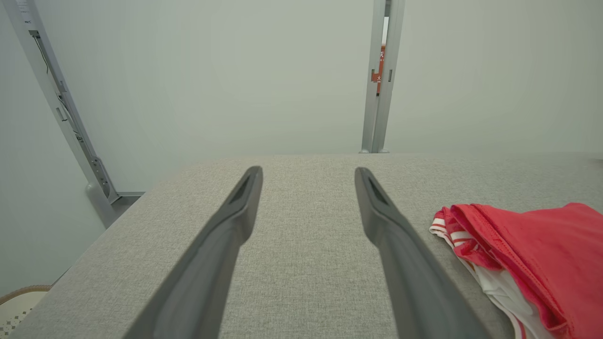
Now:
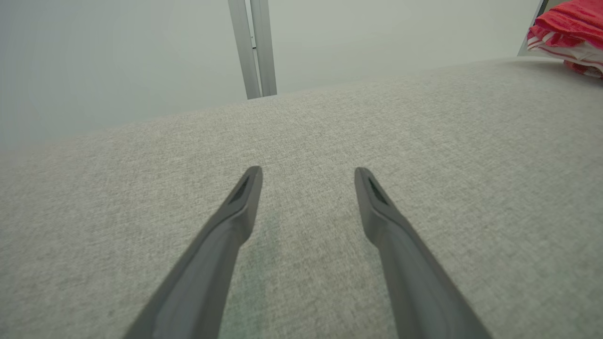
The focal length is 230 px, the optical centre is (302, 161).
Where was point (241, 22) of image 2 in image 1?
[371, 98]
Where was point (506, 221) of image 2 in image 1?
hidden
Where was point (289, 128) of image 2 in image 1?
[407, 176]
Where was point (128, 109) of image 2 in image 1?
[286, 141]
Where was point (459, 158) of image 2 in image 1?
[495, 207]
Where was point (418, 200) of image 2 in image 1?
hidden
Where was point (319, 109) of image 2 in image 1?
[424, 169]
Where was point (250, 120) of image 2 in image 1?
[385, 168]
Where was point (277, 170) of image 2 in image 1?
[403, 193]
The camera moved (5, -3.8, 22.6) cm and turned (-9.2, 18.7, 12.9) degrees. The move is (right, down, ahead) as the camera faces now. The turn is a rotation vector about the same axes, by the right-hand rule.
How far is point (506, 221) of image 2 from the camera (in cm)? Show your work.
Same point in image 1: hidden, so can't triangulate
Estimated depth ≈ 11.0 cm
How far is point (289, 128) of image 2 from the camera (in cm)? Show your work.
Same point in image 1: (407, 176)
Lens distortion: small
Corrected for the turn = (407, 176) rotated by (9.2, -18.7, -12.9) degrees = (323, 125)
Disparity in x = 323 − 289 = 34 px
Pixels from centre = 323 − 302 = 21 px
Depth = (focal length × move right − pixels from centre × move ahead) ÷ disparity = (230 × 5 − 21 × 22.6) ÷ 34 = (1150 − 474.6) ÷ 34 = 675.4 ÷ 34 = 19.9 cm
